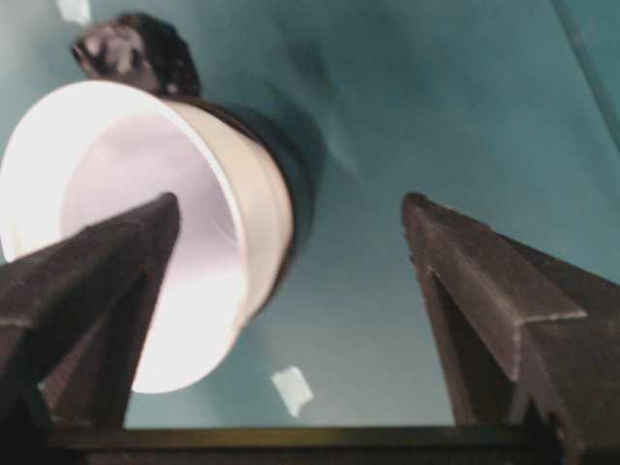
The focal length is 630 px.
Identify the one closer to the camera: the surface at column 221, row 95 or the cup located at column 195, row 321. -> the cup located at column 195, row 321
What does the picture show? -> A white, round, hollow object like a cup or a roll sits on a blue-green surface near the two dark fingers of a gripper, with a crumpled-looking black object beside it.
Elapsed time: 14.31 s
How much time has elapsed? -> The elapsed time is 14.31 s.
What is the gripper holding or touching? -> Possibly the white, round, hollow object
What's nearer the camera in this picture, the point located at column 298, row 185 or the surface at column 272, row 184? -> the surface at column 272, row 184
